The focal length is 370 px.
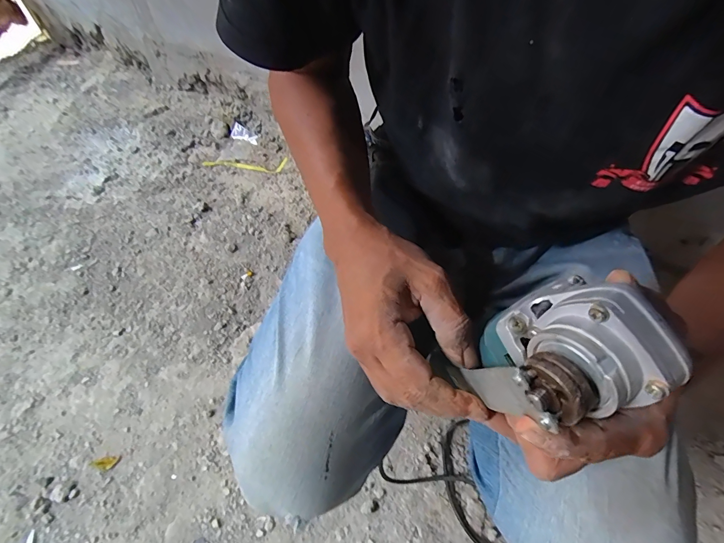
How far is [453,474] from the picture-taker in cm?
57.7

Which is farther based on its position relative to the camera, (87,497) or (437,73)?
(87,497)

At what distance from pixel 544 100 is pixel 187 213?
85.3 cm

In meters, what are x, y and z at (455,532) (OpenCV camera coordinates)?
(0.135, 0.378, 0.537)

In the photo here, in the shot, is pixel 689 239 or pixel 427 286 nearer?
pixel 427 286

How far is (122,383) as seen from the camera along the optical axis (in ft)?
2.184

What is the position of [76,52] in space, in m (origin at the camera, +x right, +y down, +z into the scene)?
(-0.985, -0.756, 1.283)

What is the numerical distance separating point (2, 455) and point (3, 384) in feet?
0.442

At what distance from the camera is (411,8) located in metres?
0.219

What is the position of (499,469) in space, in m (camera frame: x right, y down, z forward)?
(0.104, 0.150, 0.281)

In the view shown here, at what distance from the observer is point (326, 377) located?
0.295 metres

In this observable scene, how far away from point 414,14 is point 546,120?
0.102 m

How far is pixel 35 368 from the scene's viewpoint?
0.704m

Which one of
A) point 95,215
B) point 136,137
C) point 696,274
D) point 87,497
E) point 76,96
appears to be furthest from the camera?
point 76,96

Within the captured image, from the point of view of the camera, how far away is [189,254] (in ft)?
2.722

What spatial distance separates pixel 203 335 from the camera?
72.2cm

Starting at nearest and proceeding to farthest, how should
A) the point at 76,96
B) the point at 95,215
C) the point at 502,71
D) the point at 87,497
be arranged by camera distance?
the point at 502,71
the point at 87,497
the point at 95,215
the point at 76,96

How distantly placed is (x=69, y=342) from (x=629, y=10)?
927 mm

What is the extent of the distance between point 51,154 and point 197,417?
0.958 m

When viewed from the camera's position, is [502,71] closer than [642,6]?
No

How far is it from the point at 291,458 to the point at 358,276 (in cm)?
14.5

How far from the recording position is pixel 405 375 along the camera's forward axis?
0.212 m

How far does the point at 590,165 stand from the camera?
9.73 inches
